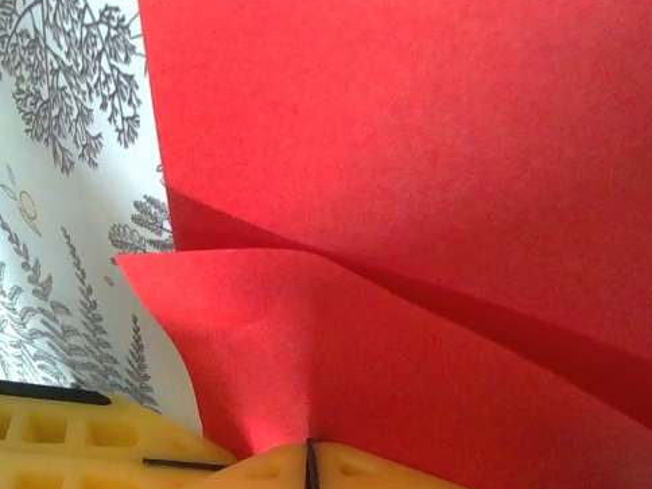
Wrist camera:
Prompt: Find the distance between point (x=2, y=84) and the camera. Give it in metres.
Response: 0.115 metres

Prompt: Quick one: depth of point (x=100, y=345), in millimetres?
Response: 132 millimetres

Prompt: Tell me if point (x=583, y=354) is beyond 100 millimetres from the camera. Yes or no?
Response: No

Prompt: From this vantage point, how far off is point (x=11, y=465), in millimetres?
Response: 87 millimetres

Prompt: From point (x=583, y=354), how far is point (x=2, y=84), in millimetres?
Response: 125 millimetres

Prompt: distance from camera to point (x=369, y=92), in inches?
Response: 2.4 inches

